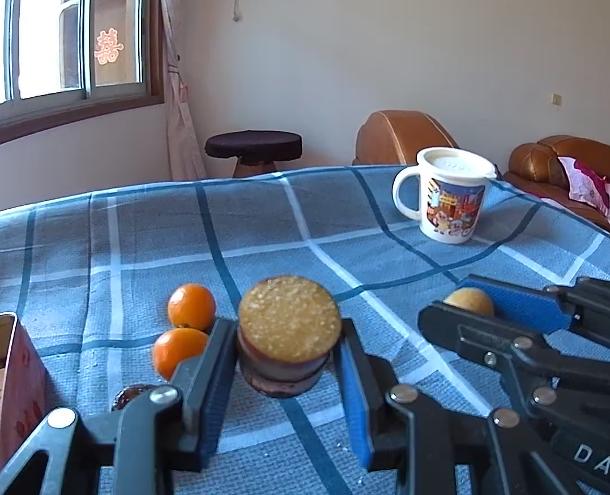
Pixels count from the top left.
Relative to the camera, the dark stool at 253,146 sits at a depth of 193.4 centimeters.
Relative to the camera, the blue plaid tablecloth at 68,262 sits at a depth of 29.5 centimeters.
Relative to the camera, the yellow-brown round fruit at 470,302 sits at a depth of 13.3 centimeters.
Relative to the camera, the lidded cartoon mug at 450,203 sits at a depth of 37.5 centimeters.
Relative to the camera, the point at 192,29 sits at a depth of 207.7 centimeters.
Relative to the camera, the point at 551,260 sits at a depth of 32.5 centimeters.
